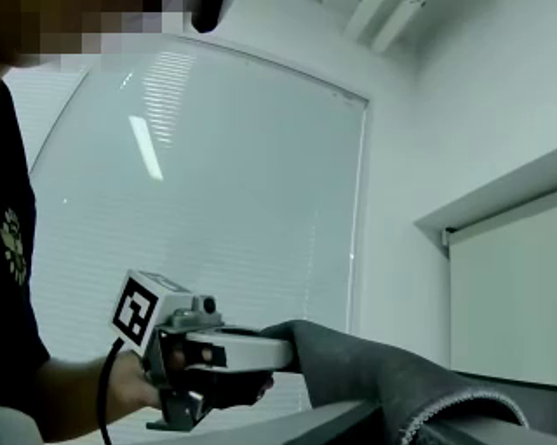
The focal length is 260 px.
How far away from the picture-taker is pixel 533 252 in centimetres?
54.1

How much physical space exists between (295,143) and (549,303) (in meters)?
1.06

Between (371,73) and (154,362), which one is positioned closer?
(154,362)

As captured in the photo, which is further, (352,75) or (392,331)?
(352,75)

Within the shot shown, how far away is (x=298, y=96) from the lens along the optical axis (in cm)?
115.1

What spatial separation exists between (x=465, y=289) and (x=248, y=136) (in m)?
1.02

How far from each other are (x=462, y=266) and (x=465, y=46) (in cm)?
108.4

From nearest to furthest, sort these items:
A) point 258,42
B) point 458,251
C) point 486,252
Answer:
point 486,252
point 458,251
point 258,42

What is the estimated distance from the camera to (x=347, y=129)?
1151 millimetres

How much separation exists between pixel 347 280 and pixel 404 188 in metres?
0.51

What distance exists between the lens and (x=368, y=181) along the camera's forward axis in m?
1.05

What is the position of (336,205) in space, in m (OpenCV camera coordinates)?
(0.218, -0.067, 1.008)

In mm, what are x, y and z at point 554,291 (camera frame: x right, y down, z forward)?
(747, 169, 438)

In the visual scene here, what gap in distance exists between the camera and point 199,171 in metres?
0.95

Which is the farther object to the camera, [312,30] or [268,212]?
[312,30]

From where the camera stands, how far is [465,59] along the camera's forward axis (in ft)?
3.06

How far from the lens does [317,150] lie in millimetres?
1075

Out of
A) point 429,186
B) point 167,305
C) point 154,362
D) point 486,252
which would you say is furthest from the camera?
point 429,186

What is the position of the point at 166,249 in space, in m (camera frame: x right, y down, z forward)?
(-0.346, 0.074, 0.848)

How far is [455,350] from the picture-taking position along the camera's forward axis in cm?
76.2

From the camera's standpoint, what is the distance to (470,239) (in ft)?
2.75

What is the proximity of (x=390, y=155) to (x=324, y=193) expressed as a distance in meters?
0.39

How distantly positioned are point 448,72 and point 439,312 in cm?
117.5
